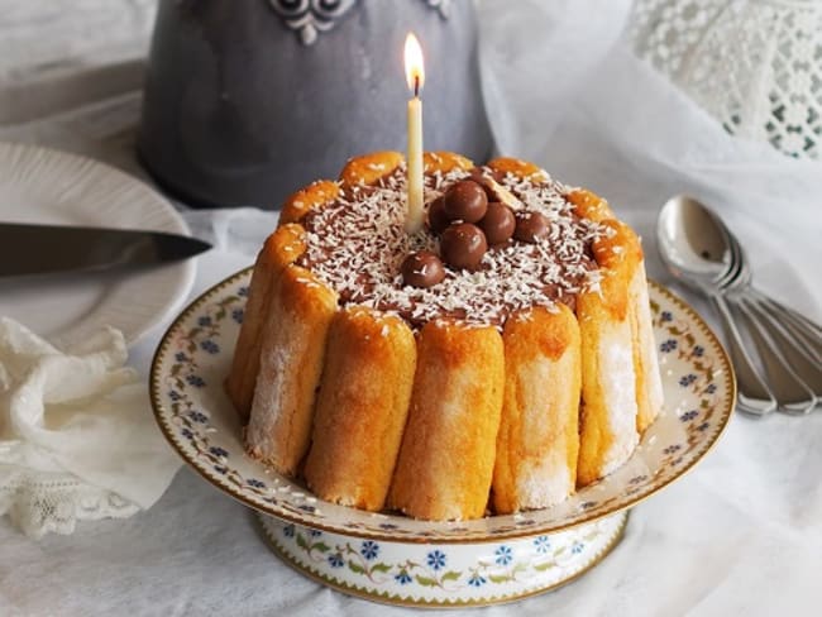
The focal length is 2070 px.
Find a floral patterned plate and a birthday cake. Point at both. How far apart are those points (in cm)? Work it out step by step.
Floral patterned plate: at (402, 536), depth ≈ 67.0 cm
Birthday cake: at (447, 342), depth ≈ 68.2 cm
Difference in the image plane ≈ 6.4 cm
Depth difference = 68.2 − 67.0 = 1.2 cm
Total distance = √(difference in the image plane² + depth difference²) = √(6.4² + 1.2²) = 6.5 cm
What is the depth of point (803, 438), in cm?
80.3
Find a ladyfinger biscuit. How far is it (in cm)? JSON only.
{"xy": [607, 359], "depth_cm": 71.1}
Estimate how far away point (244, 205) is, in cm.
93.1
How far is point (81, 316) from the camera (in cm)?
83.3
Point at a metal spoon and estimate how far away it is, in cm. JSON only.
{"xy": [707, 276], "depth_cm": 89.0}
